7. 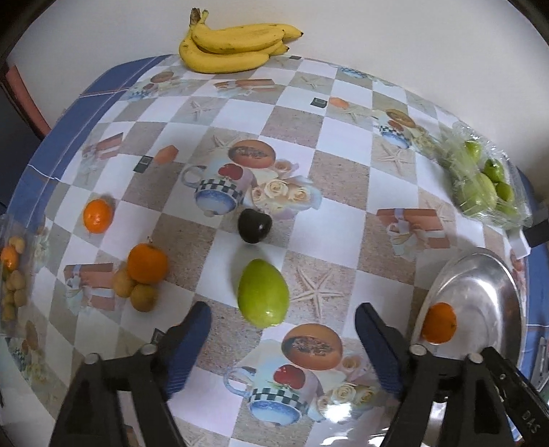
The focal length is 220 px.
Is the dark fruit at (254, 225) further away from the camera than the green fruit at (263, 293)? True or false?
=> True.
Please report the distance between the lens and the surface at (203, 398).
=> 13.8 centimetres.
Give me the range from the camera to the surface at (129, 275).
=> 16.1 centimetres.
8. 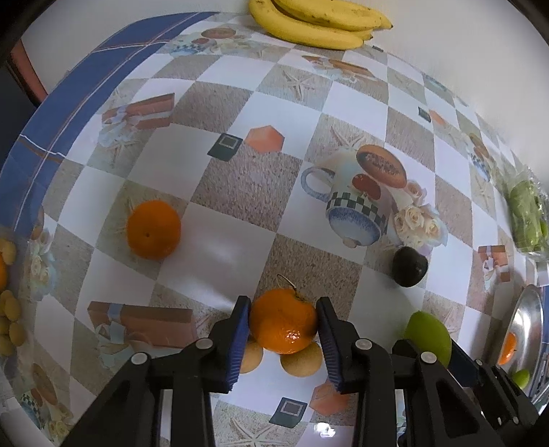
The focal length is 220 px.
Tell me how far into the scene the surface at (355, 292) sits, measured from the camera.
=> 14.2 centimetres.
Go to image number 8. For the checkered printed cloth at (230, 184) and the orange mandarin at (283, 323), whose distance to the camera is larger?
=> The checkered printed cloth.
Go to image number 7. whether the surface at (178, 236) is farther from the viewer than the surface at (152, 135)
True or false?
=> False.
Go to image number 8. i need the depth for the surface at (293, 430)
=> 10.5 centimetres.
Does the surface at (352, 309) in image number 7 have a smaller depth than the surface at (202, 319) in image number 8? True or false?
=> False.
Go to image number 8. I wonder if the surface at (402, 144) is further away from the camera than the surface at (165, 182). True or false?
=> True.
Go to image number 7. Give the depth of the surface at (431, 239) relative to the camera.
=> 20.1 centimetres.
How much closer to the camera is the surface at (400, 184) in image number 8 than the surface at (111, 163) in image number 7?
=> 6.2 centimetres.
